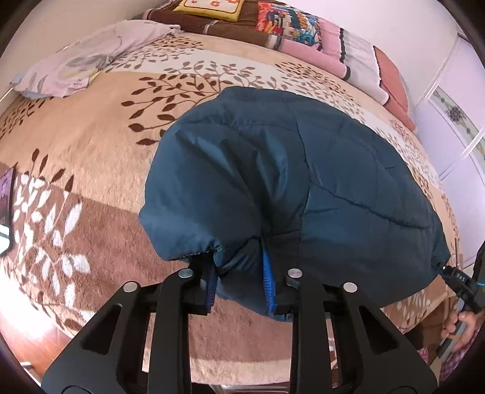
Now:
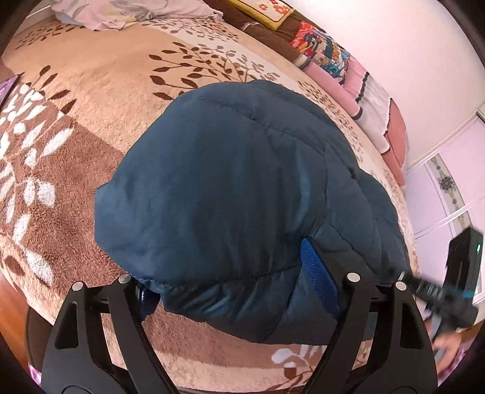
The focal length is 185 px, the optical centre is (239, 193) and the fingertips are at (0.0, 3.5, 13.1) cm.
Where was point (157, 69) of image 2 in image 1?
[133, 115]
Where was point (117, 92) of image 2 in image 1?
[105, 155]
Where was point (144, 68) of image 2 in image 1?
[122, 120]
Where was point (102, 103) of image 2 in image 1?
[97, 171]
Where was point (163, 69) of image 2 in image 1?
[139, 113]
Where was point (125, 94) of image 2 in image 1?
[113, 154]
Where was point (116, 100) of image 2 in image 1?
[107, 163]
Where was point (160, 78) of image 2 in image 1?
[138, 124]
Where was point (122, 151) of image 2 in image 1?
[128, 209]
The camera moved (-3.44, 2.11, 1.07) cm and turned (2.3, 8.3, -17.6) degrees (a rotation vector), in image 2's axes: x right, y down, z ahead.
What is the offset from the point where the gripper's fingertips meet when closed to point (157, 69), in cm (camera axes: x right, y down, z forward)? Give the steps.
Match in image 1: (133, 115)
Lens distortion: too large to triangulate
Estimated depth ≈ 20.6 cm
Right of the camera ≈ -11.9 cm
Down from the camera ≈ -18.1 cm
From the fingertips = (right, down, depth) − fingertips = (-11.9, -18.1, 20.6) − (0.0, 3.5, 13.1) = (-11.9, -21.6, 7.5) cm
Is that point where the fingertips would close? no
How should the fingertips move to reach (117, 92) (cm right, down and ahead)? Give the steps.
Match in image 1: (105, 155)
Lens distortion: too large to triangulate
Estimated depth ≈ 15.6 cm
Right of the camera ≈ -14.2 cm
Down from the camera ≈ -11.7 cm
From the fingertips = (right, down, depth) − fingertips = (-14.2, -11.7, 15.6) − (0.0, 3.5, 13.1) = (-14.2, -15.2, 2.5) cm
Is that point where the fingertips would close? no
